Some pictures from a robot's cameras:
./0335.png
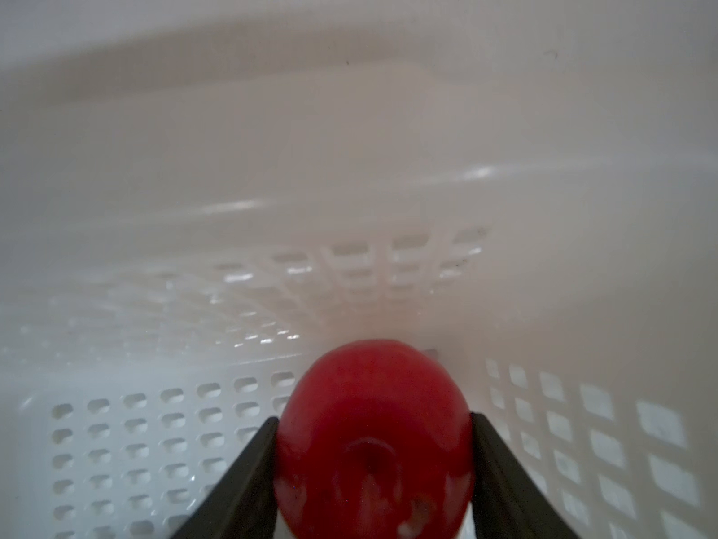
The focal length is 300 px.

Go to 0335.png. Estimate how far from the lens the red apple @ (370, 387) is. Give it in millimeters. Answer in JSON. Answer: {"result_mm": 74}
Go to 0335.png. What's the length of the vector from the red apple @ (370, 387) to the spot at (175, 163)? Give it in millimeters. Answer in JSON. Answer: {"result_mm": 138}
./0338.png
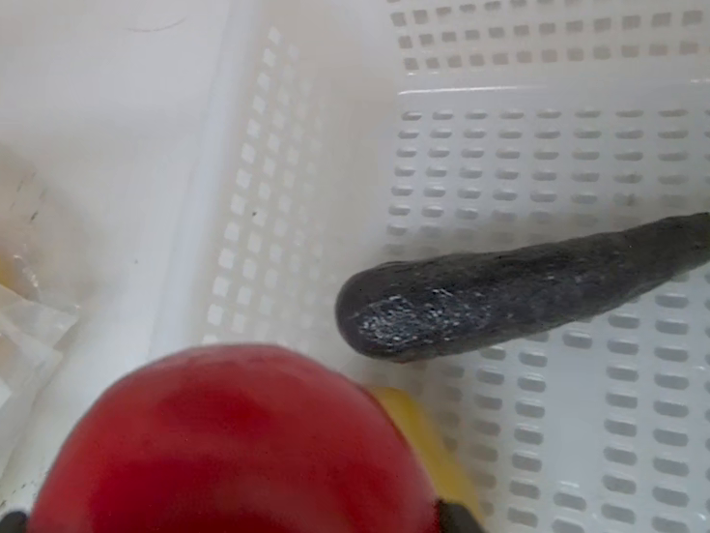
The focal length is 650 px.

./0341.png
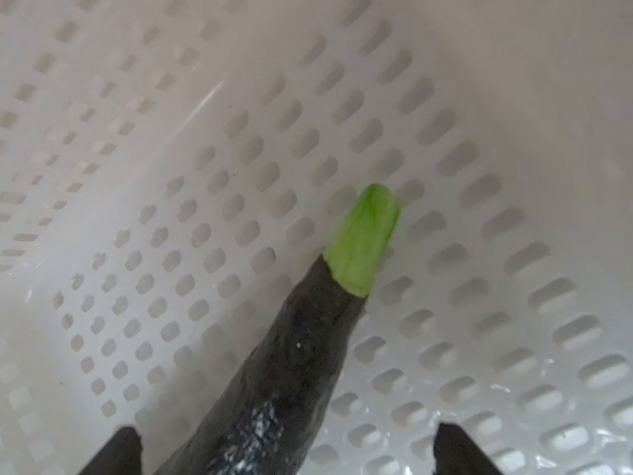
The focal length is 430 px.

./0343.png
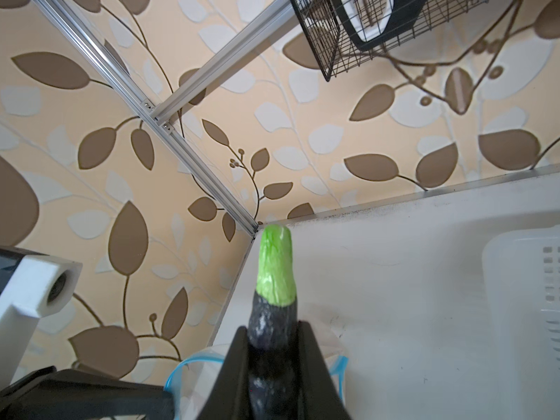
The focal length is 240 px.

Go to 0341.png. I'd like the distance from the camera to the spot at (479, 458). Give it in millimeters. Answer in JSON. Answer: {"result_mm": 88}
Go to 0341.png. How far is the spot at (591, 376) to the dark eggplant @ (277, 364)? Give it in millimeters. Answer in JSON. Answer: {"result_mm": 77}
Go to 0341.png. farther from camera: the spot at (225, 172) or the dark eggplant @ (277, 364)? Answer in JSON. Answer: {"result": "spot at (225, 172)"}
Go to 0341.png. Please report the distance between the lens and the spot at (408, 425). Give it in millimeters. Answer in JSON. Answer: {"result_mm": 130}
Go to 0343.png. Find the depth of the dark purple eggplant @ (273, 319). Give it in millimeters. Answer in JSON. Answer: {"result_mm": 82}
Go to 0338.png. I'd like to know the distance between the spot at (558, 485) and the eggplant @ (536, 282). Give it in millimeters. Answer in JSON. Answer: {"result_mm": 74}
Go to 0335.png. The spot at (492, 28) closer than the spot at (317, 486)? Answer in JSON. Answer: {"result": false}
